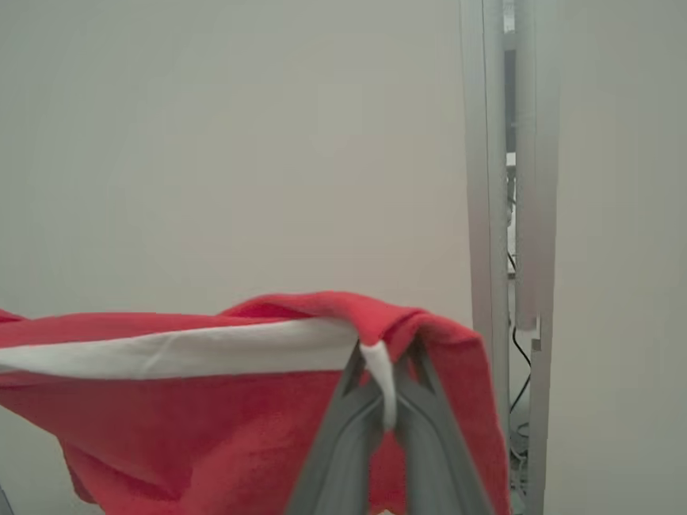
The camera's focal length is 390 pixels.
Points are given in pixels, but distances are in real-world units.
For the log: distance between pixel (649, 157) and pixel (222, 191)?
40.9 centimetres
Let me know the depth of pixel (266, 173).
42.3 centimetres
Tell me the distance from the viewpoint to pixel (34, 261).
58.5 centimetres
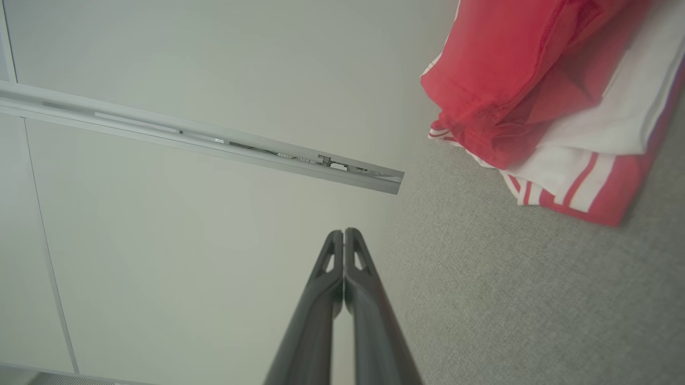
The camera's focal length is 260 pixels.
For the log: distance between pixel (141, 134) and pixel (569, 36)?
78.4 centimetres
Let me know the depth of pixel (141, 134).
62.9 centimetres
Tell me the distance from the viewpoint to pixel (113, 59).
56.6 centimetres
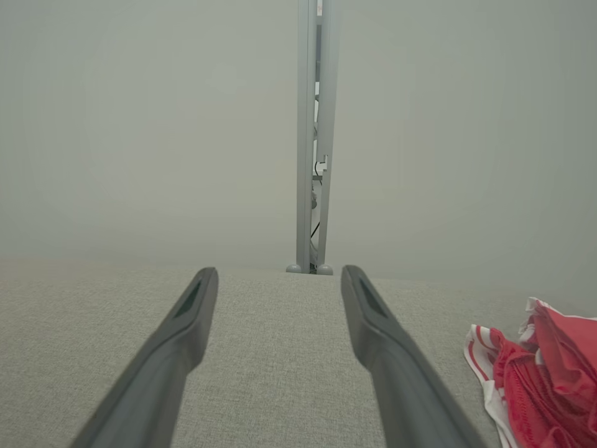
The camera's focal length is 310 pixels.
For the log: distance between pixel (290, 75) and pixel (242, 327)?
50.3 centimetres
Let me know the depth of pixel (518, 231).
66.5 centimetres
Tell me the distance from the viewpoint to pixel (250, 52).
60.0 centimetres
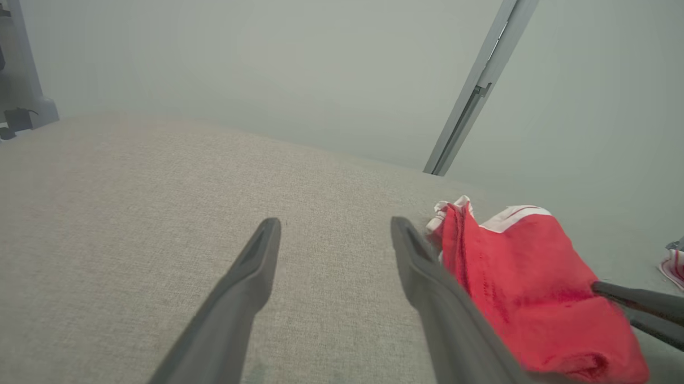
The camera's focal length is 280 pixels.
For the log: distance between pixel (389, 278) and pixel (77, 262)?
22.2 centimetres
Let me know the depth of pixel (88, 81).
59.8 centimetres
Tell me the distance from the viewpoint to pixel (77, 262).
17.9 centimetres
